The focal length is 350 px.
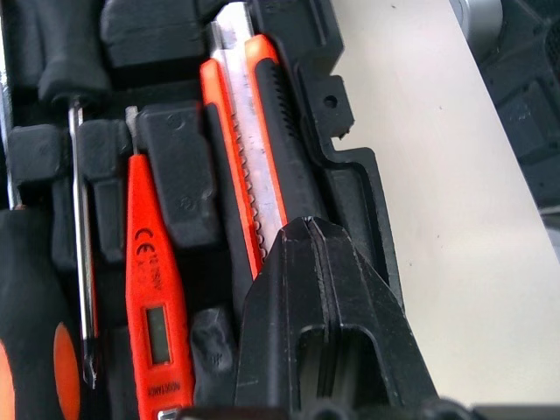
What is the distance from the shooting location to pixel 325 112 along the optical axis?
0.373 feet

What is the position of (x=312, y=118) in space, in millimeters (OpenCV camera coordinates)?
(11, -31, 113)

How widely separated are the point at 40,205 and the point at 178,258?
0.05m

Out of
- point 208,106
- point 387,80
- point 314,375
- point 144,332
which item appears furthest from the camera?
point 387,80

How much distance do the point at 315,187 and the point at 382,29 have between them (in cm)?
9.0

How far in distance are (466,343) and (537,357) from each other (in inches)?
1.03

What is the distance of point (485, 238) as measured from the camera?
0.13 m

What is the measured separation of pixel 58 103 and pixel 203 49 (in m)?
0.05

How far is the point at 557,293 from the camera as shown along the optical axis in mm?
129

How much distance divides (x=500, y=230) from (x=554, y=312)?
35 millimetres

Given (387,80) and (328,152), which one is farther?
(387,80)

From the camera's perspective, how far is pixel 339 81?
116 mm

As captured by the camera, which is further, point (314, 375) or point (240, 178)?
point (240, 178)

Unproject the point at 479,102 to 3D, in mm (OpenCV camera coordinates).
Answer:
(85, -47, 145)

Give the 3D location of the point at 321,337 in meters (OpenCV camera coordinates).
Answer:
(0.007, 0.021, 0.058)

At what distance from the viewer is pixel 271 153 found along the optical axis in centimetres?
11.3

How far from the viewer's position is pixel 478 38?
0.30m

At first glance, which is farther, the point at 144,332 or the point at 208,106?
the point at 208,106

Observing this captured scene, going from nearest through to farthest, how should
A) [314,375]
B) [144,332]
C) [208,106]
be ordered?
[314,375] < [144,332] < [208,106]

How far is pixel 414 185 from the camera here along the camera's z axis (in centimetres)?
13.6

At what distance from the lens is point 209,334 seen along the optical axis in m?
0.10

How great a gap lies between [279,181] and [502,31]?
31.0 cm

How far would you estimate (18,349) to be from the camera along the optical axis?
0.10 m
